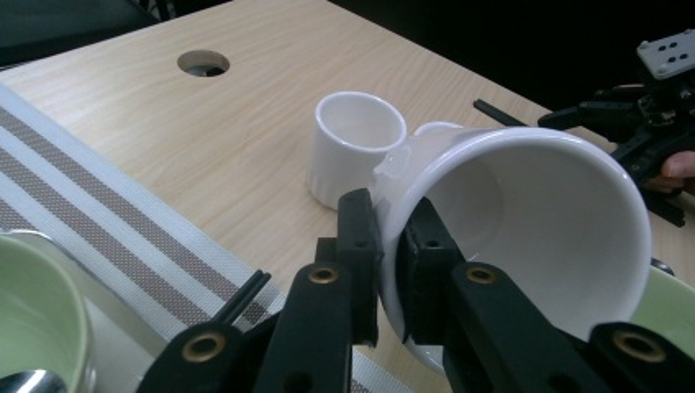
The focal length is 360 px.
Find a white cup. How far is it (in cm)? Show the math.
Pixel: (361, 130)
Edges: (309, 186), (380, 98)
Size in the image = √((380 - 309)² + (186 - 98)²) = 113 px
Physical size ≈ 8.2 cm
Distance = focal length × physical size / size in the image = 360 × 8.2 / 113 = 26.1 cm
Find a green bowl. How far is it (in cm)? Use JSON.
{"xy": [45, 323], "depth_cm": 16.1}
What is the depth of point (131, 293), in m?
0.201
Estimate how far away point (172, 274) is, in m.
0.214
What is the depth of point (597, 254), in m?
0.105
